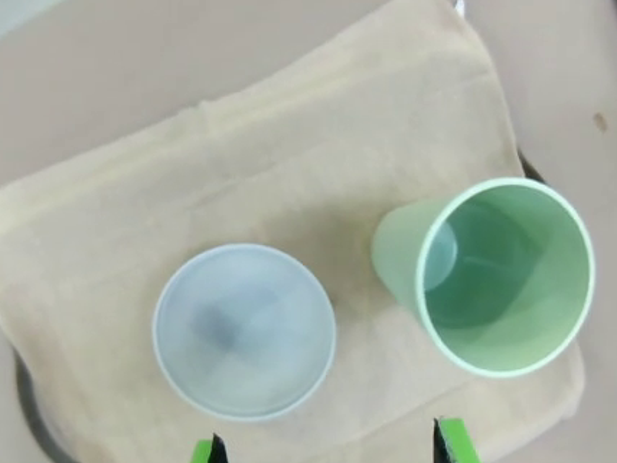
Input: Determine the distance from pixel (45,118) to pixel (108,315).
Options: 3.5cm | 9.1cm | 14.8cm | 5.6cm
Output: 14.8cm
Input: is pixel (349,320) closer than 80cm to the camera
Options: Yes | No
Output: Yes
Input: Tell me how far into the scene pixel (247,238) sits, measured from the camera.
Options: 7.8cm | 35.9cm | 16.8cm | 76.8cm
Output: 35.9cm
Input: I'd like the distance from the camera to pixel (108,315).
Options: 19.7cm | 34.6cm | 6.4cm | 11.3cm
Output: 34.6cm
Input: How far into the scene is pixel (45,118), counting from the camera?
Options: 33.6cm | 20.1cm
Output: 33.6cm
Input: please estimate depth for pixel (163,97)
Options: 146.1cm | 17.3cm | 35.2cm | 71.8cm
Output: 35.2cm
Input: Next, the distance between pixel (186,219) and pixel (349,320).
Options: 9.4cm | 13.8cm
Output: 13.8cm
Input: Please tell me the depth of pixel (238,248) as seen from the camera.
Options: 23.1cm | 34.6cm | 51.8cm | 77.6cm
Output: 34.6cm
